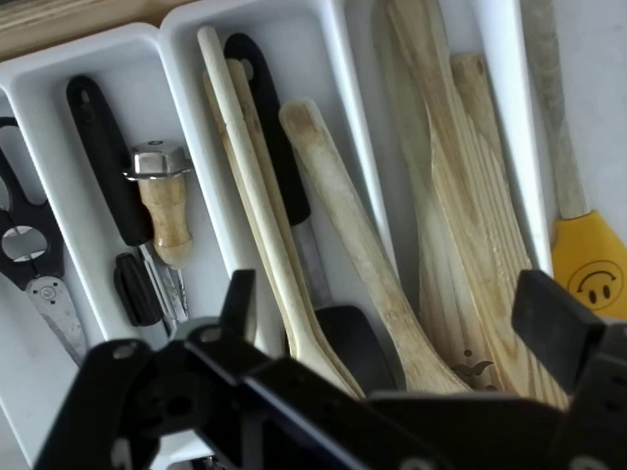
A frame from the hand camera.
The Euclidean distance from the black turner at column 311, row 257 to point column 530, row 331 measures 19.9 cm.
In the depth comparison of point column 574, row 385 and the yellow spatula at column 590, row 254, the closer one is point column 574, row 385.
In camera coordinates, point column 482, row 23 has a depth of 29.1 cm.
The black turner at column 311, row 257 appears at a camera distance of 33.9 cm.
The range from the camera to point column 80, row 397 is 9.1 cm.
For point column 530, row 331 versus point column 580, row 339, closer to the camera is point column 580, row 339.
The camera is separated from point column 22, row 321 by 34.4 cm.
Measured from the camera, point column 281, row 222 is 28.6 cm away.
